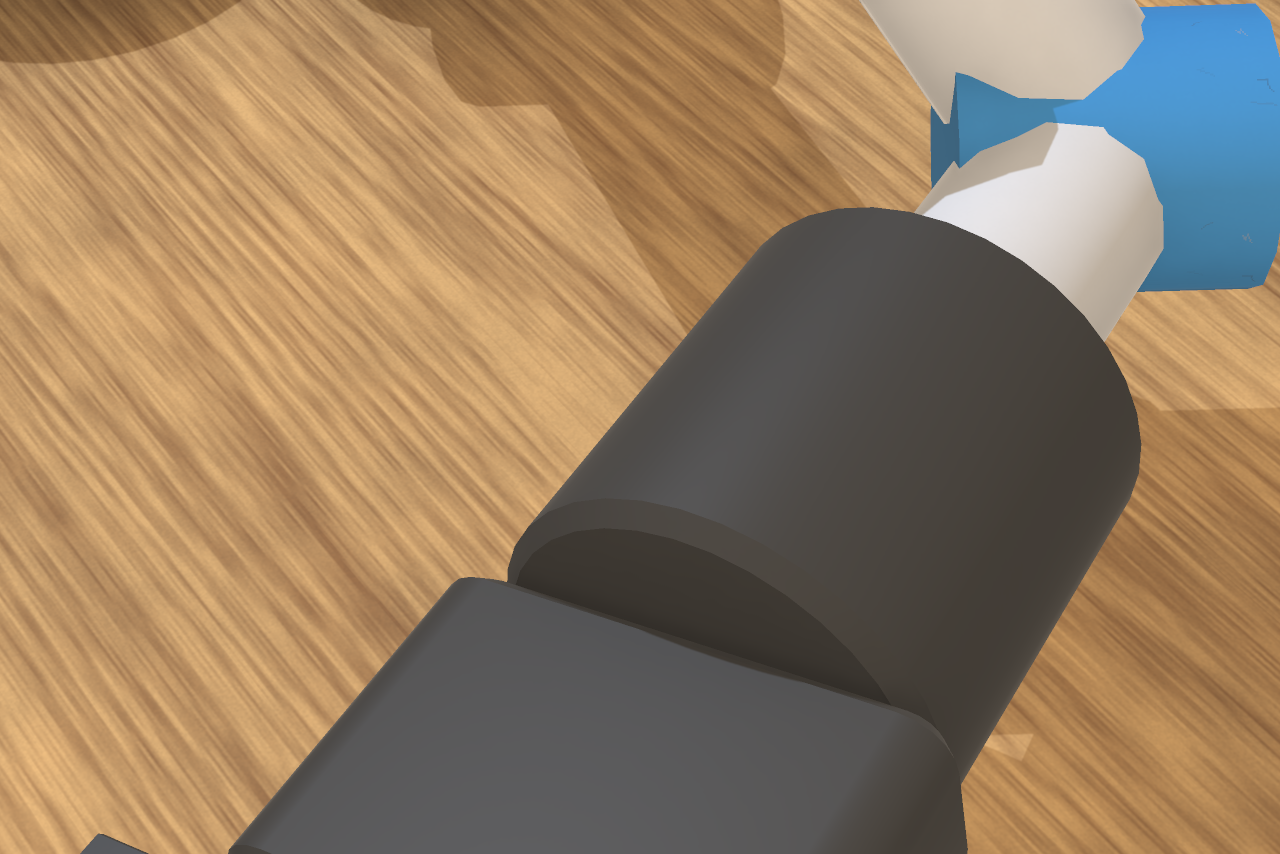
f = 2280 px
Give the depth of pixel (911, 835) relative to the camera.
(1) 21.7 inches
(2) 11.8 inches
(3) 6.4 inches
2
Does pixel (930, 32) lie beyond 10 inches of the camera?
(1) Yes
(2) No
1
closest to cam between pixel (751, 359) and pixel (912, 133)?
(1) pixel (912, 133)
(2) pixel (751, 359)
2
